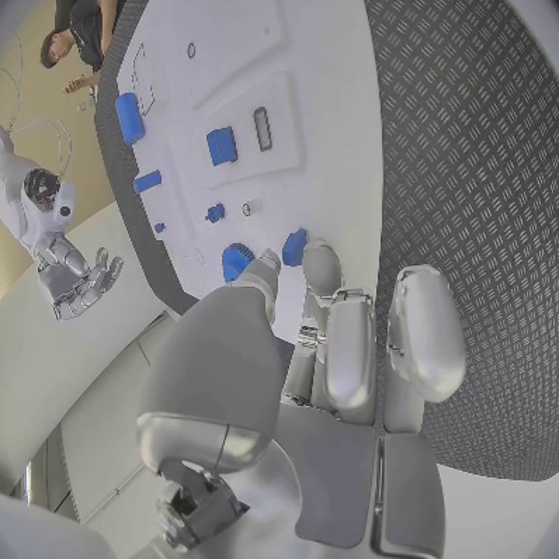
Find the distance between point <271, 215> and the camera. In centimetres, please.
roughly 16.2 cm
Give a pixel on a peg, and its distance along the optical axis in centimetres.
<295, 247>, 13.9 cm
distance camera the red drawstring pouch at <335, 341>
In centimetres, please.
not in frame
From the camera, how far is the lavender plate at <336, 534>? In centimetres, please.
lavender plate not found
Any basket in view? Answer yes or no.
no
